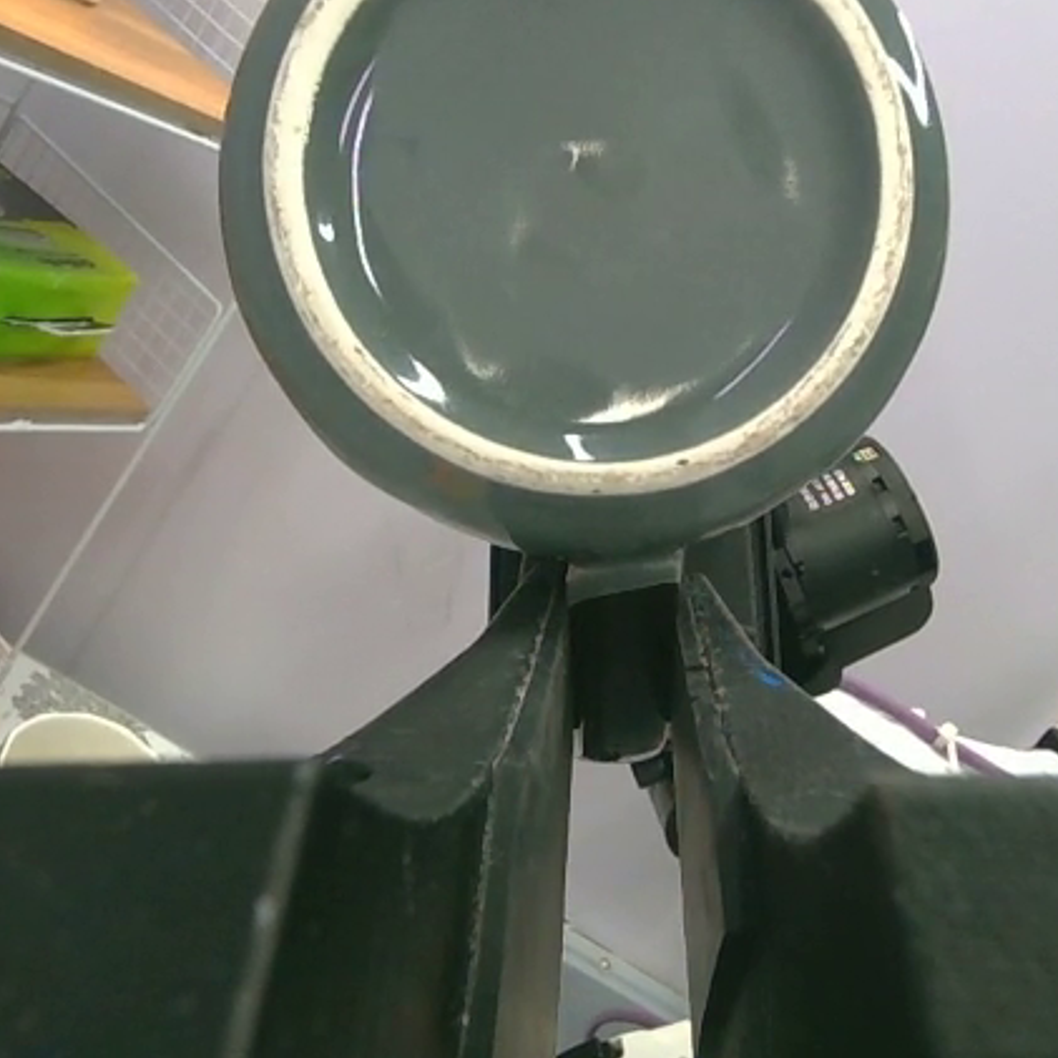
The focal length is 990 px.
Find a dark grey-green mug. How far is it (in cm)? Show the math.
Position in the image: (589, 192)
Edge pixels: (224, 211), (946, 211)
Apparent span = 946 - 224 = 722 px
Physical span: about 8.0 cm
Depth = focal length * physical span / apparent span = 990 * 8.0 / 722 = 11.0 cm
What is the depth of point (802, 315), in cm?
11.2
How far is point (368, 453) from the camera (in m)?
0.109
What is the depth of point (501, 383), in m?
0.110
